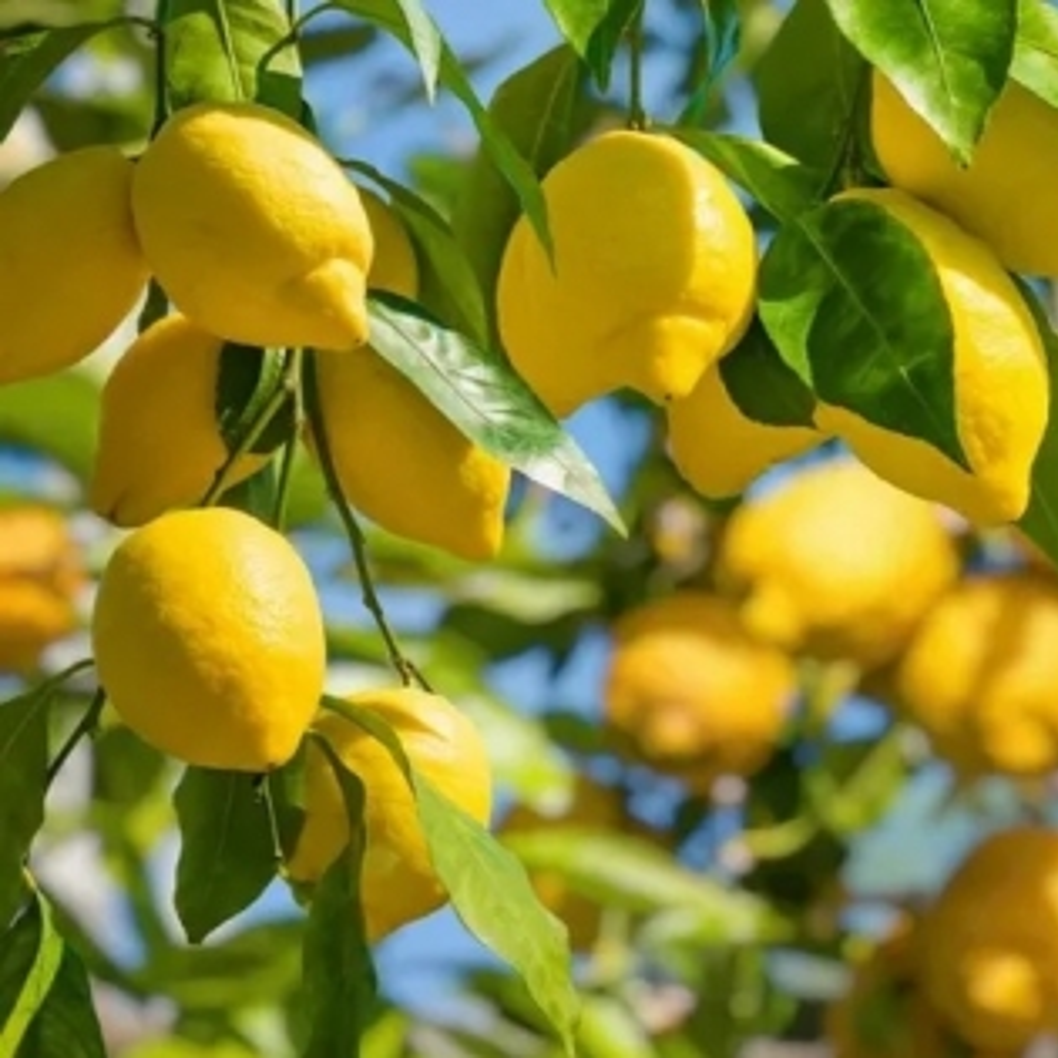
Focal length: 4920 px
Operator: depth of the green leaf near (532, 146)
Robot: It's roughly 4.5 feet from the lens.
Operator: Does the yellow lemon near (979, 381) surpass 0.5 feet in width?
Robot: no
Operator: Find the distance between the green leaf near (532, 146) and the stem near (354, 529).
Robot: Close to 0.5 feet.
